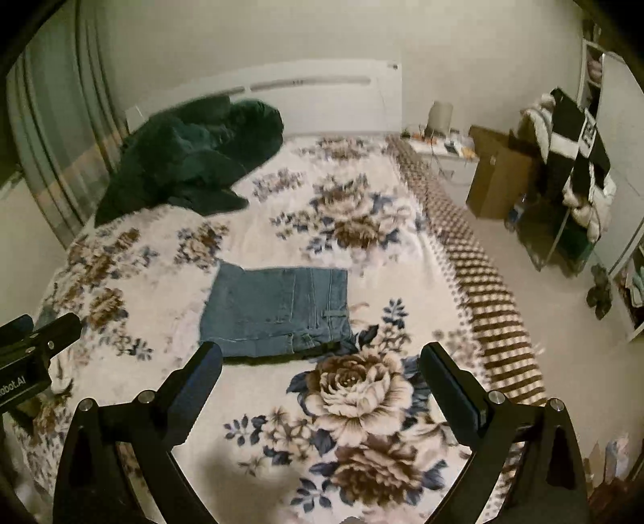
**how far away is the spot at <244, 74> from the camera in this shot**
Somewhere near 969 mm.

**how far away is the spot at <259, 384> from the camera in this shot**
Somewhere near 341 mm.

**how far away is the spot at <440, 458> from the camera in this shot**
Somewhere near 235 mm.

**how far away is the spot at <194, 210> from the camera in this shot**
Somewhere near 674 mm.

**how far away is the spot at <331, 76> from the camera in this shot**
Somewhere near 1003 mm.

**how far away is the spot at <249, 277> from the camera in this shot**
Somewhere near 449 mm.

